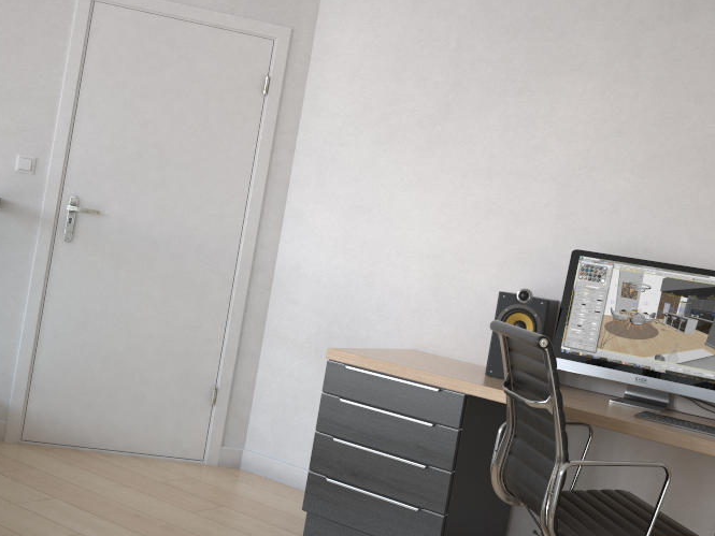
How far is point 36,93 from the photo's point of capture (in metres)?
4.44

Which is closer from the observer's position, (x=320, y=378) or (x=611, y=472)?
(x=611, y=472)

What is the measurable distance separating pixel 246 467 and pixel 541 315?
1.81 m

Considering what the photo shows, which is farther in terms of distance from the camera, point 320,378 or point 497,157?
point 320,378

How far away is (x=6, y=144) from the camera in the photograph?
174 inches

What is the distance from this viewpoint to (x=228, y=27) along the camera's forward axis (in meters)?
4.56

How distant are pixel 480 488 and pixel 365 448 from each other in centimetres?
45

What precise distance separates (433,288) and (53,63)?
2016 mm

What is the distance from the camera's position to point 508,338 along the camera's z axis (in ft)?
10.0

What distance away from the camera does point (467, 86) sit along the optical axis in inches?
162

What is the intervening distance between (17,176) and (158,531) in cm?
183

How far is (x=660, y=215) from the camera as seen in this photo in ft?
11.7

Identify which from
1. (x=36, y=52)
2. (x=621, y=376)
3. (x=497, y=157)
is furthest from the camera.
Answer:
(x=36, y=52)

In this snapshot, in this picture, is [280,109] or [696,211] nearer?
[696,211]

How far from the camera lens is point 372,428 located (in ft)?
11.6

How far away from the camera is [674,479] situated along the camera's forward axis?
3.46m

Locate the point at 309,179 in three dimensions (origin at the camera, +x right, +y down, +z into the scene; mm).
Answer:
(-229, -420, 4573)

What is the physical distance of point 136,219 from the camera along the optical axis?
4.53 m

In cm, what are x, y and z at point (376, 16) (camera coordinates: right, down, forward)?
(9, -117, 442)

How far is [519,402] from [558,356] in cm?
77

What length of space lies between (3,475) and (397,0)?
265cm

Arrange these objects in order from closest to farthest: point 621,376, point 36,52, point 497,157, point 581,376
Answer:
point 621,376, point 581,376, point 497,157, point 36,52

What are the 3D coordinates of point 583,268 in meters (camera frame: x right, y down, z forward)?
(0.86, 0.00, 3.57)
